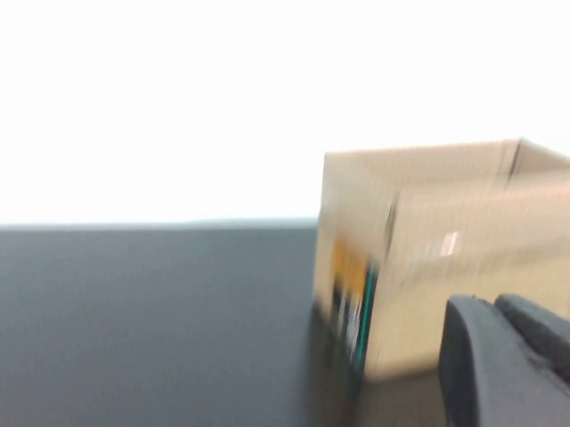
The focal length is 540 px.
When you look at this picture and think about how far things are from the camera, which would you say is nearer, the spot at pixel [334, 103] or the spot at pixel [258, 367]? the spot at pixel [258, 367]
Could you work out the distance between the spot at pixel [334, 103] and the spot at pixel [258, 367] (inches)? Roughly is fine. ~13 inches
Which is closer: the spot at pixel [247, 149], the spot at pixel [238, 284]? the spot at pixel [238, 284]
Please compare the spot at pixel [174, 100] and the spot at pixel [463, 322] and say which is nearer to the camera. the spot at pixel [463, 322]
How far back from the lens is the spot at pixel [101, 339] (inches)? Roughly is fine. ~18 inches
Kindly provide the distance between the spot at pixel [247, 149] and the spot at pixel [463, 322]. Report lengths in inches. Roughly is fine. ~22 inches
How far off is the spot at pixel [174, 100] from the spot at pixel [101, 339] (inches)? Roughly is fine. ~11 inches
